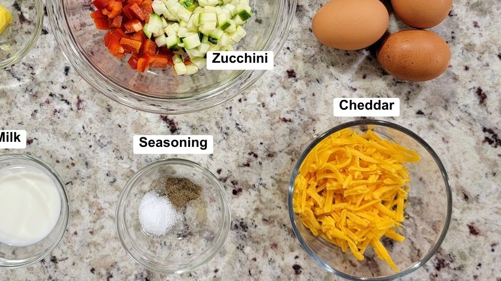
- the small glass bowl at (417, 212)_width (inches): 4
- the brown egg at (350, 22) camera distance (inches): 16
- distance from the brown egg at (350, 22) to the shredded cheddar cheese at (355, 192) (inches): 5
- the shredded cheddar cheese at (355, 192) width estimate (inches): 4
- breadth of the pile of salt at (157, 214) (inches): 1
